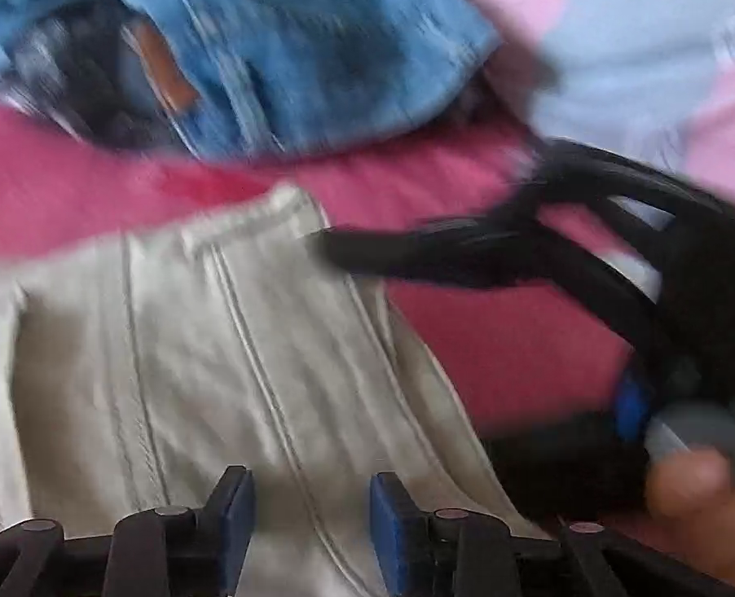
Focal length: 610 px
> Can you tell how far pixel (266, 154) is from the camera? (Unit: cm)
Around 33.1 centimetres.
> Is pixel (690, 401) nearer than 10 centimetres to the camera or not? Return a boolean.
False
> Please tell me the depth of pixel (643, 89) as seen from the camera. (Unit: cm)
Around 35.1 centimetres.
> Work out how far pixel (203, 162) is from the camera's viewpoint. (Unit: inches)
Around 13.1 inches.
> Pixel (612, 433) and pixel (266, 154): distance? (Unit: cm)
Around 23.4 centimetres.
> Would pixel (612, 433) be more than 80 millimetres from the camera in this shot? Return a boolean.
True
